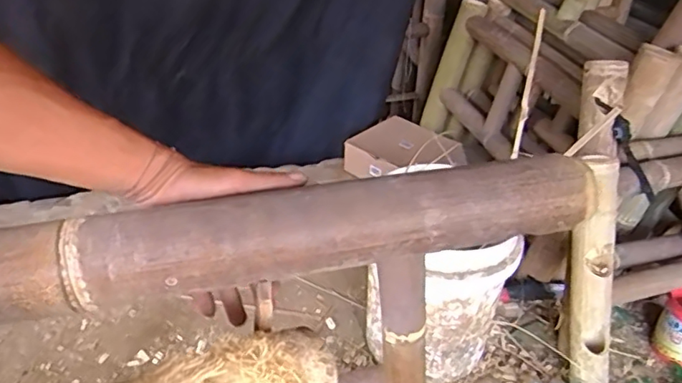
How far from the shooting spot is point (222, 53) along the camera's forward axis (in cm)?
179.1

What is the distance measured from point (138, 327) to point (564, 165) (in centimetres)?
110.9

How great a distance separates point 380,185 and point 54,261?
248 millimetres

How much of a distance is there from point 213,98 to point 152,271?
1958mm

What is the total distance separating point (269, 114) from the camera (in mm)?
2223

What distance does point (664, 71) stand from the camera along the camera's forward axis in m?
1.125

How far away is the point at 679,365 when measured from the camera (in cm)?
119.6

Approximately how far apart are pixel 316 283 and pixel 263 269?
99.8cm

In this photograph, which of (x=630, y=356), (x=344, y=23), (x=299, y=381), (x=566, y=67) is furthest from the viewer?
(x=344, y=23)

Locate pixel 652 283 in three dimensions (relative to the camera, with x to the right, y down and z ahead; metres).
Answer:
(0.623, 0.184, 1.113)

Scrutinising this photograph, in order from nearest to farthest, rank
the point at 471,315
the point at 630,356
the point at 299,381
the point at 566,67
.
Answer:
the point at 299,381 → the point at 471,315 → the point at 630,356 → the point at 566,67

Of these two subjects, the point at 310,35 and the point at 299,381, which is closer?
the point at 299,381

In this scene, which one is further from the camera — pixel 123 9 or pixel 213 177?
pixel 123 9

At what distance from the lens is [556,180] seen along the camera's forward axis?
48.1cm

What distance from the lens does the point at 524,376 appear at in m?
1.185

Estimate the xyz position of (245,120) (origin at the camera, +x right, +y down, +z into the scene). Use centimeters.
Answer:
(-38.4, -28.5, 228.8)

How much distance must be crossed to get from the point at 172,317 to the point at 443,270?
2.255 ft

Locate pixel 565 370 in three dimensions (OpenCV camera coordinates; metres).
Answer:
(0.484, 0.386, 1.195)

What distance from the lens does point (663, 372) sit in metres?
1.190

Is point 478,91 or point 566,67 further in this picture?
point 478,91

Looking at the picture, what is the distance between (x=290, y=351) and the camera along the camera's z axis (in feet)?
1.403

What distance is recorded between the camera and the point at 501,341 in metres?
1.245

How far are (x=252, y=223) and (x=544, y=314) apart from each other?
110.1 cm
